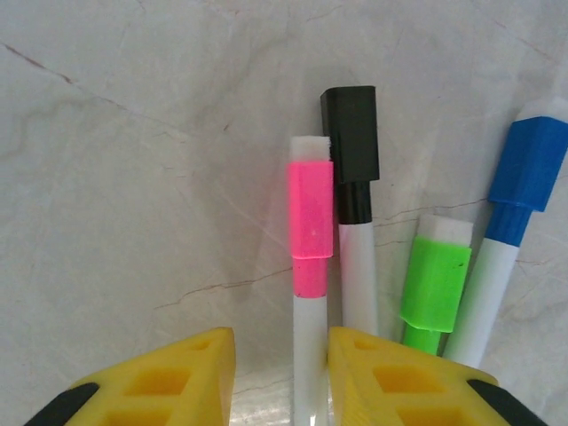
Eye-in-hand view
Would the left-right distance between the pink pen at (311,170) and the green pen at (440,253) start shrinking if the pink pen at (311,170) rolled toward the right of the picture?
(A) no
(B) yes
B
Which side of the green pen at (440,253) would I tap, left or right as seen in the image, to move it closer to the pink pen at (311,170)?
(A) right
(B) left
A
